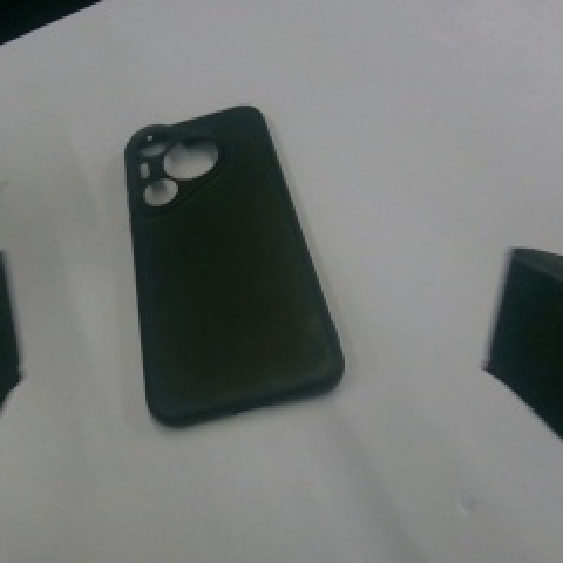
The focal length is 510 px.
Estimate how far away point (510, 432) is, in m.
0.17
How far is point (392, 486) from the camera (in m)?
0.17
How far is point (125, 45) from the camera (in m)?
0.35
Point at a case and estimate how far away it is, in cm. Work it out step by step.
Location: (231, 263)
Opposite edges: (136, 283), (305, 243)
Apparent span = sqrt((305 - 136)^2 + (283 - 243)^2) = 174 px
Physical span: about 7.6 cm
Depth = focal length * physical span / apparent span = 510 * 7.6 / 174 = 22.3 cm
